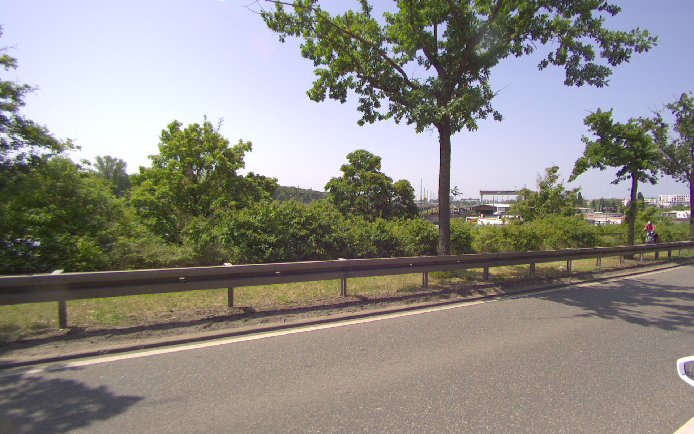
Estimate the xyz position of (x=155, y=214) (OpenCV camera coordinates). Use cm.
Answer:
(-559, -14, 1027)

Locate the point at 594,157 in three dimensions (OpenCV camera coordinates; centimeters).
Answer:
(1036, -252, 1503)

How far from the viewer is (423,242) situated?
1260 cm

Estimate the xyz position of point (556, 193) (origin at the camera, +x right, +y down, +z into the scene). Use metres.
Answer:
(13.42, -1.64, 23.09)

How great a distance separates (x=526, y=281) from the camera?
8.35 m

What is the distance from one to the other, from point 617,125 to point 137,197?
58.7 feet

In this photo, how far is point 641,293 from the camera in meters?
7.83

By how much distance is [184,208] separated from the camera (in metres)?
13.1

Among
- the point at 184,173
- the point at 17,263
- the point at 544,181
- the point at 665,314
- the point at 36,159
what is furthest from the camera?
the point at 544,181

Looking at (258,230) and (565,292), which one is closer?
(565,292)

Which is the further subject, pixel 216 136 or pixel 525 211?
pixel 525 211

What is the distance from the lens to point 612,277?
9.87 meters

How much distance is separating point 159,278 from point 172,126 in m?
9.03

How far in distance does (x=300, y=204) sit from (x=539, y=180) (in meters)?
20.2

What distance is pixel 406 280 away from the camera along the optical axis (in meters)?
7.71

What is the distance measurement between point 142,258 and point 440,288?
6538 millimetres

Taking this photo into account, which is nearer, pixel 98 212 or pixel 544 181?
pixel 98 212

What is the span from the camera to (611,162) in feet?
50.5

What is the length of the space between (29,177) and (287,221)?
6837 millimetres

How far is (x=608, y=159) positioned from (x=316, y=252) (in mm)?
13213

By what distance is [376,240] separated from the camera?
1156 centimetres

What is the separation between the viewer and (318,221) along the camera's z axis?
10.5 m

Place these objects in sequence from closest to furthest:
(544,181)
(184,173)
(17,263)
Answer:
(17,263) → (184,173) → (544,181)
